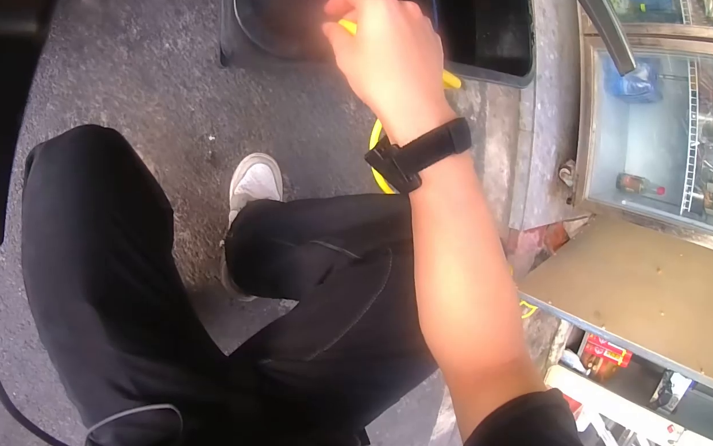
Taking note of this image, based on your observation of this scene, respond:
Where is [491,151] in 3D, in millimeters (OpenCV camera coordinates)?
(433, -220, 1048)

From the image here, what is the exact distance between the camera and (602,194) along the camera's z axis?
4.138ft

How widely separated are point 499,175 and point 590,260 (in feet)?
2.238

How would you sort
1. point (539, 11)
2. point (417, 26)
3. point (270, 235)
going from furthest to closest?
point (539, 11) → point (270, 235) → point (417, 26)

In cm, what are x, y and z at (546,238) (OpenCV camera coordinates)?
(80.3, 7.6, 133.4)

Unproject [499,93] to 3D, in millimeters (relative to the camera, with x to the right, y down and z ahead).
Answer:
(469, -407, 1020)

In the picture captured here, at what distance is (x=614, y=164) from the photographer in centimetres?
125.1

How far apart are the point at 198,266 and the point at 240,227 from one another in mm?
173

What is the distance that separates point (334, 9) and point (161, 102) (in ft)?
1.385

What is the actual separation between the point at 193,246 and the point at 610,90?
1.519 m

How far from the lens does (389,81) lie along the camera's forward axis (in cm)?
22.5

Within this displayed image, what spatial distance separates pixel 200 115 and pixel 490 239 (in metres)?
0.541

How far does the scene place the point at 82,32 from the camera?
408mm

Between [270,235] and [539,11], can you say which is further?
[539,11]

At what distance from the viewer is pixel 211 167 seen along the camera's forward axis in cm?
60.8

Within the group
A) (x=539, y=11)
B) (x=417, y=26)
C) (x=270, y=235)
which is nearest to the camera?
(x=417, y=26)

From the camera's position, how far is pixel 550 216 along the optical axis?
4.162ft

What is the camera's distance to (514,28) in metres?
0.583

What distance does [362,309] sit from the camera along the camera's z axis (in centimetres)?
35.2

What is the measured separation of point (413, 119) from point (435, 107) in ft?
0.060

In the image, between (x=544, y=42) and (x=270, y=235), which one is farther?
(x=544, y=42)

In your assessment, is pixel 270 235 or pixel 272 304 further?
pixel 272 304

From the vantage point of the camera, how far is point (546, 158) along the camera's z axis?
44.57 inches
